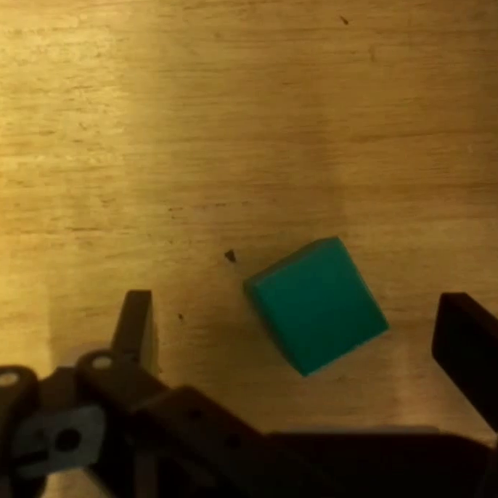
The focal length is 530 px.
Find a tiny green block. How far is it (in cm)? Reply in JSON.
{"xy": [308, 293], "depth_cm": 16.6}
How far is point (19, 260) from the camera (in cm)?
18.7
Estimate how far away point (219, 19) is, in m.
0.192
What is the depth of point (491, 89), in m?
0.196
